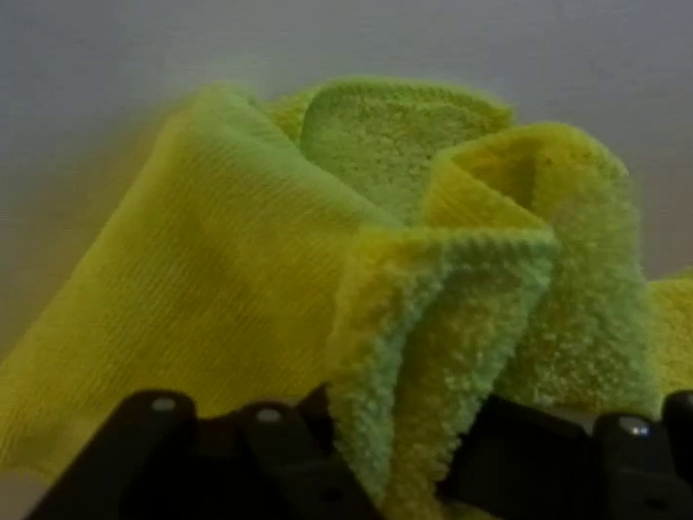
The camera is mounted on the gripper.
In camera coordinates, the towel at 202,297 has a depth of 7 inches.
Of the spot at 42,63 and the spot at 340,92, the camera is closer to the spot at 42,63.
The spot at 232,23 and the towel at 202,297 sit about 3 inches from each other.
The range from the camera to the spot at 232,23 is 7 inches.
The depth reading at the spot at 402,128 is 8 inches.
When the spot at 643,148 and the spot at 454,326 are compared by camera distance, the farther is the spot at 643,148.
